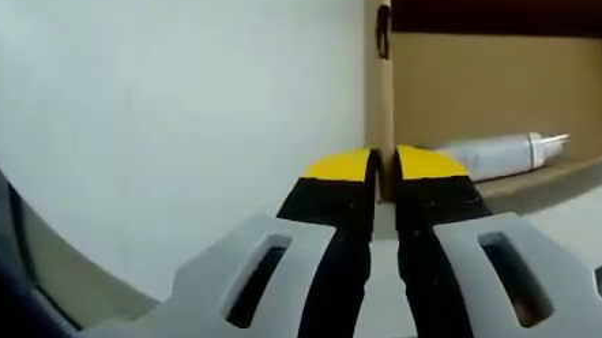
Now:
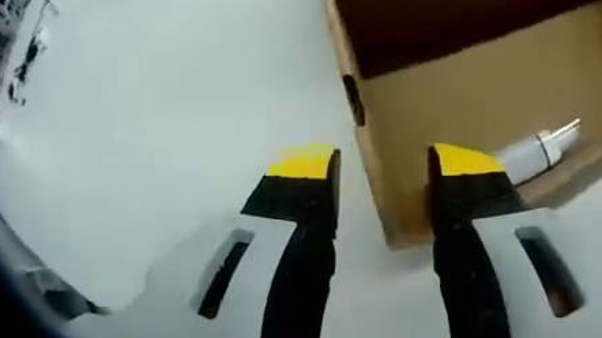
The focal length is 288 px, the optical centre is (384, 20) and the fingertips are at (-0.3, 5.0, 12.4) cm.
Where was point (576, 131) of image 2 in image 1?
[561, 145]
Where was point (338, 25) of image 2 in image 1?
out of view
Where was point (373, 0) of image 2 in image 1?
out of view
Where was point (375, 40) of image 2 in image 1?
out of view
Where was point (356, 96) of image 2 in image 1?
[384, 29]
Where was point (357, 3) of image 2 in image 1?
out of view
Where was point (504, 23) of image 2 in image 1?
[522, 25]
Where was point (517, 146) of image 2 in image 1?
[510, 139]
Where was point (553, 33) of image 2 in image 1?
[560, 52]
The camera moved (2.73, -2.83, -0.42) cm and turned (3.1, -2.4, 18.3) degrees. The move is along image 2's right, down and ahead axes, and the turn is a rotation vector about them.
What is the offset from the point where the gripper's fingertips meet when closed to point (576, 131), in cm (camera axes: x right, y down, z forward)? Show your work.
In image 1: (561, 145)
Lens distortion: too large to triangulate
Depth ≈ 17.2 cm
Right of the camera ≈ 14.7 cm
Down from the camera ≈ 8.5 cm
Offset = (right, down, depth) − fingertips = (14.7, 8.5, 17.2) − (-0.3, 5.0, 12.4) = (15.0, 3.5, 4.8) cm
Between the fingers? no
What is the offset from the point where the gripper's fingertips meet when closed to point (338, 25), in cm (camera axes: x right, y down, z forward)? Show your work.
In image 1: out of view, so can't triangulate
Depth ≈ 17.0 cm
Right of the camera = (x − centre x) × depth / focal length = (338 − 384) × 17.0 / 288 = -2.7 cm
Down from the camera = (y − centre y) × depth / focal length = (25 − 20) × 17.0 / 288 = 0.3 cm
Offset = (right, down, depth) − fingertips = (-2.7, 0.3, 17.0) − (-0.3, 5.0, 12.4) = (-2.4, -4.7, 4.6) cm
Between the fingers? no
